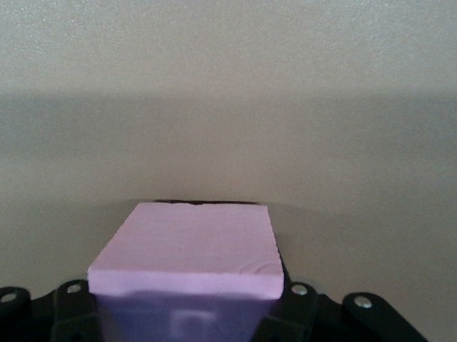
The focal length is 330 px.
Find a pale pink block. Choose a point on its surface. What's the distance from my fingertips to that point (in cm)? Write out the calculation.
Where the fingertips would meet: at (197, 267), depth ≈ 16.4 cm
Pale pink block: at (173, 248), depth ≈ 11.7 cm
Ahead = object depth - fingertip depth = 11.7 - 16.4 = -4.7 cm
Right of the fingertips ≈ -0.6 cm
Down from the fingertips ≈ -2.4 cm
Distance = sqrt(ahead^2 + right^2 + down^2) = sqrt((-4.7)^2 + (-0.6)^2 + (-2.4)^2) = 5.3 cm
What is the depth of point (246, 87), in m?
0.15
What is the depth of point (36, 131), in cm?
16.2
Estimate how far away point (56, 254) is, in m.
0.18
